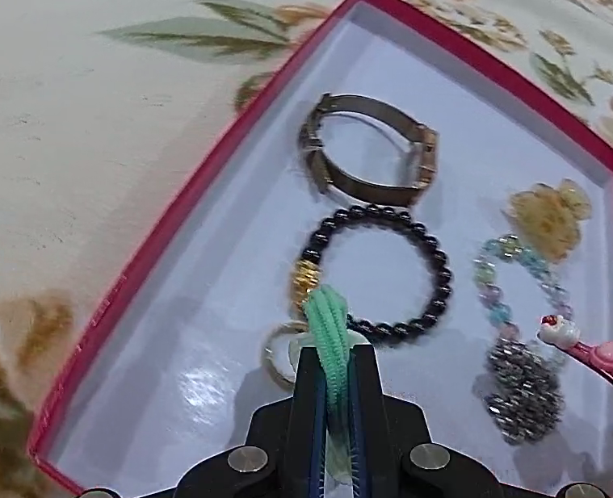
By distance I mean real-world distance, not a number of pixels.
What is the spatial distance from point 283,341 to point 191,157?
0.081m

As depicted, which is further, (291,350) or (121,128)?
(121,128)

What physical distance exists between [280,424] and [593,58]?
455 millimetres

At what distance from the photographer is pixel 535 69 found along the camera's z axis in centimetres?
33.8

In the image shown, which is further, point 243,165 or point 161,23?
point 161,23

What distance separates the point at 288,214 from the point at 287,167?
0.076 feet

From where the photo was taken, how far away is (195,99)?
0.207m

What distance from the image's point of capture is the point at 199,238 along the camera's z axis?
17.4cm

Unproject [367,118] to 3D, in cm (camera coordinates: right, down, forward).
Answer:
(3.0, -6.4, 23.8)

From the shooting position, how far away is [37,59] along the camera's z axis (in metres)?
0.203

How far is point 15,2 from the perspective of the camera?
22.2 cm

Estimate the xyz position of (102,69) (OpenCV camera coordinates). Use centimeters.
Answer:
(-9.4, -8.1, 20.4)

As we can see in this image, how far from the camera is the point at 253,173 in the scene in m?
0.197

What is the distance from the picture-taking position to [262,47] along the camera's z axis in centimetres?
23.7

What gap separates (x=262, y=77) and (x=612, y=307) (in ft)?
0.720

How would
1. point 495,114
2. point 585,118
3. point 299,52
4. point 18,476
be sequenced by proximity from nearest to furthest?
1. point 18,476
2. point 299,52
3. point 495,114
4. point 585,118

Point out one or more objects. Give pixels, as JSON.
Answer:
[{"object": "green hair tie", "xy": [327, 331]}]

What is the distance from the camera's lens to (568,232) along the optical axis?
0.227 metres
